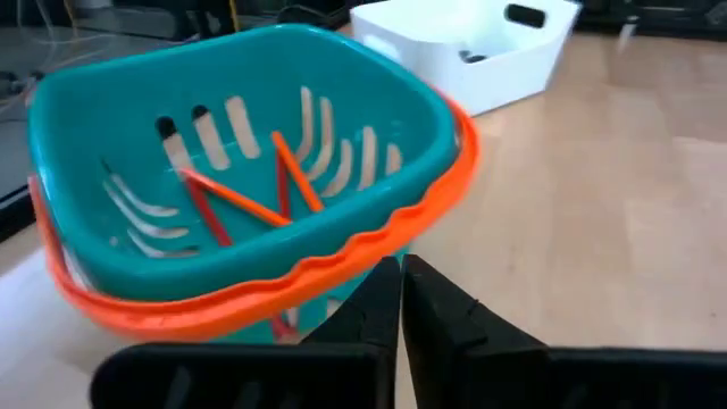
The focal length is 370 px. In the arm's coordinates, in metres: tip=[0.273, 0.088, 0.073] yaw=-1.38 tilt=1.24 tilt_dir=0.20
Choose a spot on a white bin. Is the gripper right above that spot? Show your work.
White bin: at (495, 84)
Spot straight below the gripper: (393, 400)
Error right in the picture ≈ 0.108 m
Error up in the picture ≈ 0.266 m
Picture right, in the arm's axes = (cos(yaw), sin(yaw)) = (cos(-1.38), sin(-1.38)) = (0.190, -0.982)
Picture up, in the arm's axes = (-sin(yaw), cos(yaw)) = (0.982, 0.190)
Move = error right × picture right + error up × picture up = 0.108 × (0.190, -0.982) + 0.266 × (0.982, 0.190) = (0.282, -0.056) m
New position = tip + move = (0.273, 0.088) + (0.282, -0.056) = (0.555, 0.032) m
Distance to move = √(0.282² + (-0.056)²) = 0.288 m
Lined up (within 0.02 m)? 0.288 ≥ 0.02, so no
